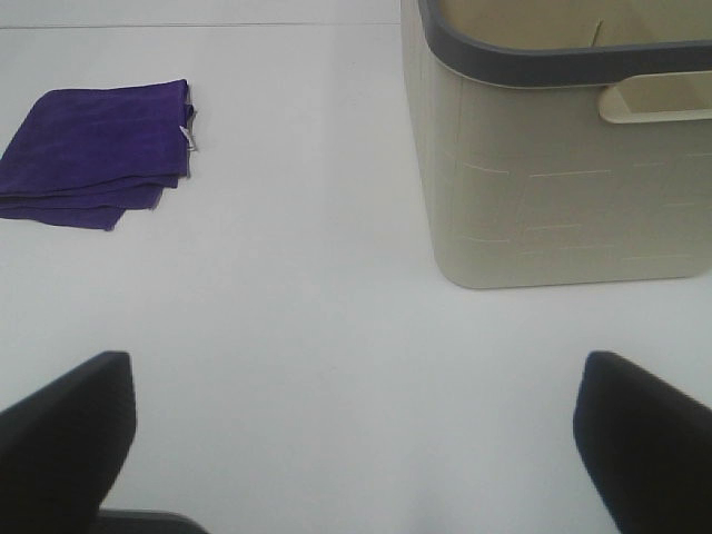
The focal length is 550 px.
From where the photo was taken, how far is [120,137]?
21.41 inches

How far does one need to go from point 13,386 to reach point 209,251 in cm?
16.4

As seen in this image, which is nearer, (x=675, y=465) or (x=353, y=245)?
(x=675, y=465)

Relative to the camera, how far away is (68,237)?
475mm

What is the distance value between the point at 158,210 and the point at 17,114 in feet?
0.752

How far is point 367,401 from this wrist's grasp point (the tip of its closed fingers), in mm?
262

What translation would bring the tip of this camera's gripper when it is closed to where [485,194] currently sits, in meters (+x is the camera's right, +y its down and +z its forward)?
(0.078, -0.064, 0.215)

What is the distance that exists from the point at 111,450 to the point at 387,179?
0.417m

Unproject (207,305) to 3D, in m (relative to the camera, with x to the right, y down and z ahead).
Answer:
(-0.114, 0.044, 0.426)

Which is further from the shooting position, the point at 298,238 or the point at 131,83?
the point at 131,83

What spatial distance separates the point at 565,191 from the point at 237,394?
24.9 centimetres

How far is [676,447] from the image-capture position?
0.090 m

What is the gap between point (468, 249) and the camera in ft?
1.258

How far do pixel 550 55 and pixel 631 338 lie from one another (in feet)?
0.758

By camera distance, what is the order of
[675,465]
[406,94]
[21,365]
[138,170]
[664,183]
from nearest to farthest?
1. [675,465]
2. [664,183]
3. [21,365]
4. [138,170]
5. [406,94]

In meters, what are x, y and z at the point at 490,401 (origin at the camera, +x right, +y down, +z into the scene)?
(0.088, 0.101, 0.369)

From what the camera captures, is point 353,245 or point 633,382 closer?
point 633,382

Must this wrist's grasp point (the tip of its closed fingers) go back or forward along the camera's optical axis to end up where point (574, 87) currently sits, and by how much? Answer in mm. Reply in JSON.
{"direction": "forward", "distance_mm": 150}

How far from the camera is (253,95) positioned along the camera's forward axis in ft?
1.951

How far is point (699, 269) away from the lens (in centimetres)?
41.3

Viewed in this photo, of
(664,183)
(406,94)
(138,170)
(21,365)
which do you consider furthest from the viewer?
(406,94)

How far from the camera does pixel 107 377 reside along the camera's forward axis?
0.105m

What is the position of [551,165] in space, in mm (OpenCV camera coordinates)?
(109, -46, 313)

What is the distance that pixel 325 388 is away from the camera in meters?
0.379

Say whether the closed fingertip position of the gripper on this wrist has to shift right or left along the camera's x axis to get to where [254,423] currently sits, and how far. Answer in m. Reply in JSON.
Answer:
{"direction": "left", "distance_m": 0.067}

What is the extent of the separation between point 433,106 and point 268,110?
0.946ft

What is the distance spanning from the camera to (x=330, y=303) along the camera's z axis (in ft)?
1.387
